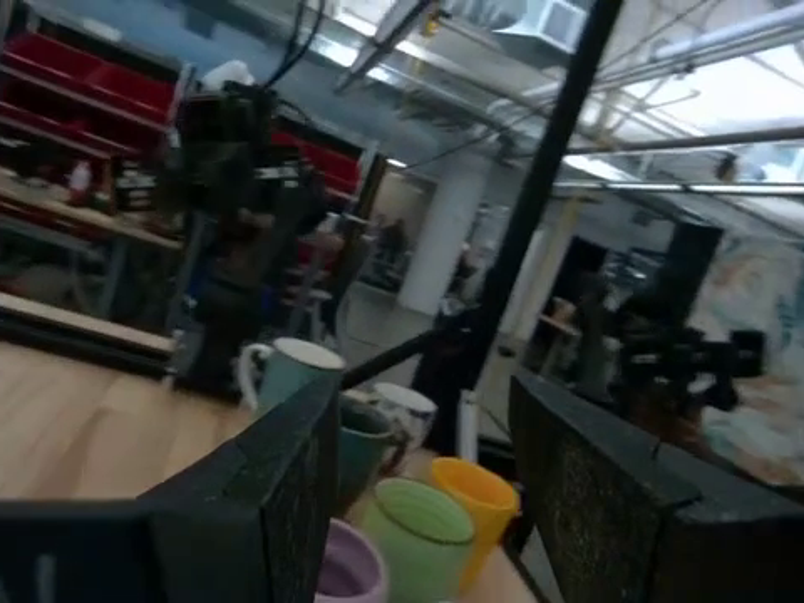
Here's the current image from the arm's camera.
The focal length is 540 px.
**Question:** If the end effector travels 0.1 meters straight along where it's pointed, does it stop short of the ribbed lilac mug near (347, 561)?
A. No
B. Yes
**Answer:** B.

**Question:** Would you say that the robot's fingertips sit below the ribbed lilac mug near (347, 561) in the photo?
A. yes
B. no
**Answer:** B.

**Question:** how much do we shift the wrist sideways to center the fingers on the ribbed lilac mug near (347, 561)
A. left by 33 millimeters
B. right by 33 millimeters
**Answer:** A.

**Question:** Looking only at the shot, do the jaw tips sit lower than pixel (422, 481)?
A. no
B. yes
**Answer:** A.

